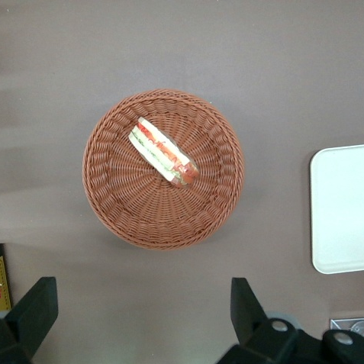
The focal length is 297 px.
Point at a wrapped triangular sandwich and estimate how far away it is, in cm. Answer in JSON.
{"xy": [164, 151], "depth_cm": 48.1}
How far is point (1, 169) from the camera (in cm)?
59.1
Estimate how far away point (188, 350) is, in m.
0.66
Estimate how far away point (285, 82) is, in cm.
56.5
